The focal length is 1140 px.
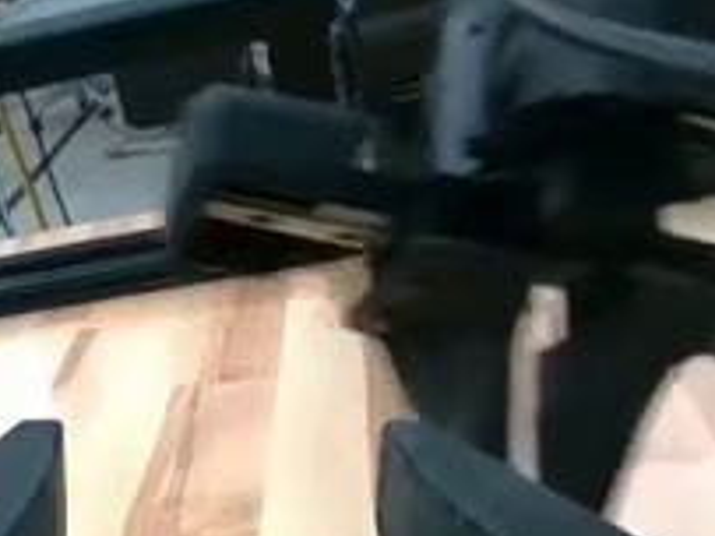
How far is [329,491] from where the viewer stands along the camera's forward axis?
464mm

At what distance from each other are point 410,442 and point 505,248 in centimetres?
17.7

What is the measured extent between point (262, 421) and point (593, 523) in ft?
1.477

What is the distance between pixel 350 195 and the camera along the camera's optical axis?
0.868ft

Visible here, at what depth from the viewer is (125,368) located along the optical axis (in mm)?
606

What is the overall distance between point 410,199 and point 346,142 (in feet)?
0.064

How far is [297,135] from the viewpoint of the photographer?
0.859ft

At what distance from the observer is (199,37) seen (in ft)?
3.306

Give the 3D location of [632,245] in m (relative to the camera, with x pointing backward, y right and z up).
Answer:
(-0.279, 0.061, 0.005)

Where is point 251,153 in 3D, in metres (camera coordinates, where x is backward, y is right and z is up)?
(-0.256, -0.024, 0.026)

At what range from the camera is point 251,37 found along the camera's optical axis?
101.2 centimetres

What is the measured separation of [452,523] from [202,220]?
0.609 feet

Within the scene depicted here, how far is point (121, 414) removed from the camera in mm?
554

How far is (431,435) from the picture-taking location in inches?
4.17

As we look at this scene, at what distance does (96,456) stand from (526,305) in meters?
0.291

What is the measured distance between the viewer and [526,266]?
0.279 metres

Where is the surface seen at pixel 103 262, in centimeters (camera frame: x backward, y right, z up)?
(-72.0, -16.4, 0.3)
